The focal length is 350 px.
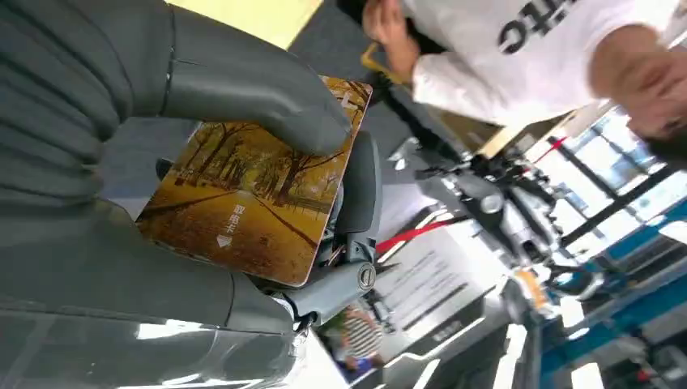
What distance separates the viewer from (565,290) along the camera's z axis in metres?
1.73

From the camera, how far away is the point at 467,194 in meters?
1.77

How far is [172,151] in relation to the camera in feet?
5.67

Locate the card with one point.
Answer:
(252, 182)
